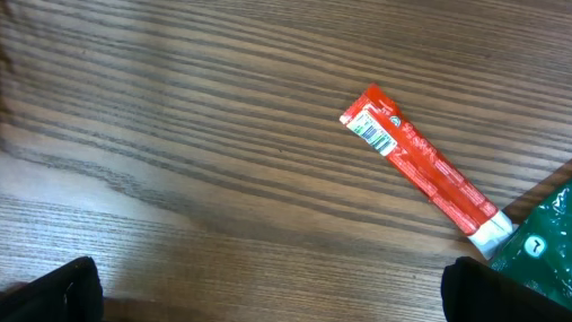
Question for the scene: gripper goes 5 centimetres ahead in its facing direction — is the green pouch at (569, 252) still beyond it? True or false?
True.
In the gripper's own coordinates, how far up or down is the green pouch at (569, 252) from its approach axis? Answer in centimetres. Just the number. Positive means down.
10.1
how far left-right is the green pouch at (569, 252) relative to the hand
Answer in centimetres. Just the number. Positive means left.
-20.0
